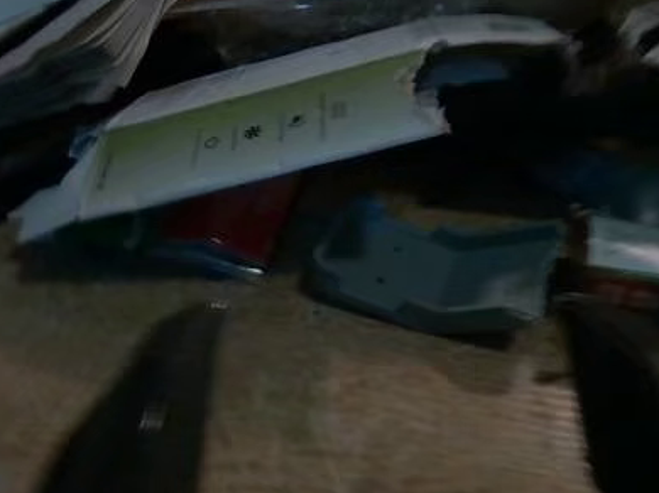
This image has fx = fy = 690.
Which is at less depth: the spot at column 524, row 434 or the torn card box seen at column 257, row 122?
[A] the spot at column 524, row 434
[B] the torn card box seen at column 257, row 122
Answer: A
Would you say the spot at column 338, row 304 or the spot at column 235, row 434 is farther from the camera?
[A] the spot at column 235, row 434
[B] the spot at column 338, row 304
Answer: B
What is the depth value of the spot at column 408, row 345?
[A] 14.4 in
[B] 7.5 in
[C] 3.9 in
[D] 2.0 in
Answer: B
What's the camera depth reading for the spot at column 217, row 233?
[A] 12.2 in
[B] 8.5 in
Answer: B
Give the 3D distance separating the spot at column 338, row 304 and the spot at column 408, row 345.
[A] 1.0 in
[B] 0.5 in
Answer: A
